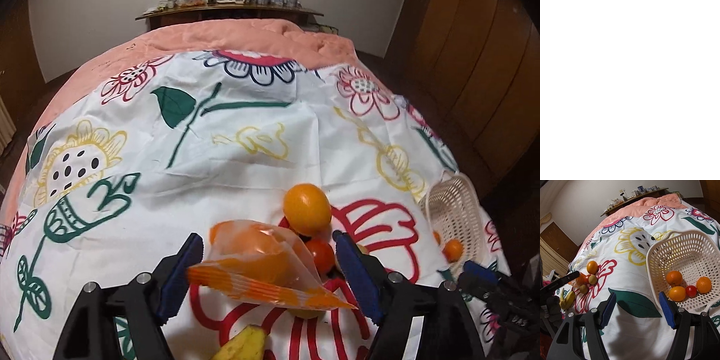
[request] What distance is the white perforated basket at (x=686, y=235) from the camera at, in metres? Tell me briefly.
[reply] Looks like 0.158 metres.
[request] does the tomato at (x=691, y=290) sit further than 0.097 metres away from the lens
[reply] Yes
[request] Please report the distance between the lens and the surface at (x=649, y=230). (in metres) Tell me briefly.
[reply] The surface at (x=649, y=230) sits about 0.354 metres away.
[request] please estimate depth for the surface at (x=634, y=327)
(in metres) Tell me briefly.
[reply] 0.099 metres from the camera.
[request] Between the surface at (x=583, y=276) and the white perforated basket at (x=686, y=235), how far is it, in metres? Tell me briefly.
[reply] Looks like 0.299 metres.
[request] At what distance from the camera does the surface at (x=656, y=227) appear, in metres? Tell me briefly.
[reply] Approximately 0.332 metres.
